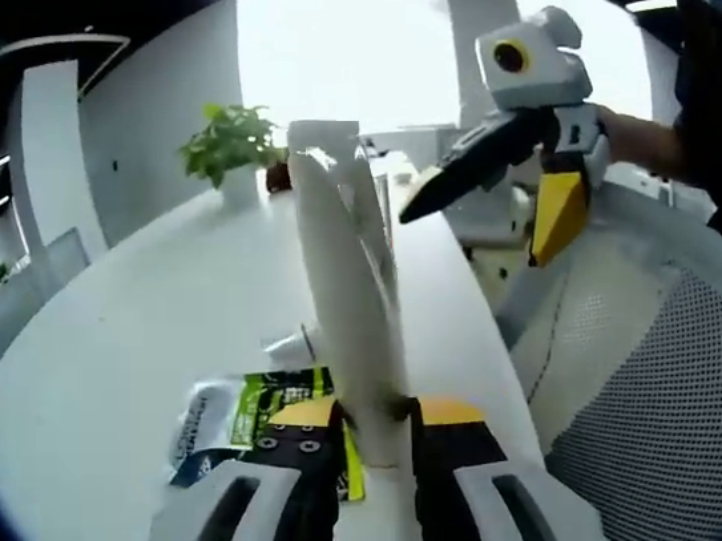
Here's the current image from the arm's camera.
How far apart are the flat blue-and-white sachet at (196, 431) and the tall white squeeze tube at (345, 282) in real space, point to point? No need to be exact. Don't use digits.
two hundred seven millimetres

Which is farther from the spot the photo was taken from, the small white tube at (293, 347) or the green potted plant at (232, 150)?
the green potted plant

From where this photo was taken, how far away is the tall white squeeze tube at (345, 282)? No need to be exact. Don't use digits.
seventy-nine millimetres

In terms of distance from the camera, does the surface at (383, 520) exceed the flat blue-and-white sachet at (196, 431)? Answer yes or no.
no

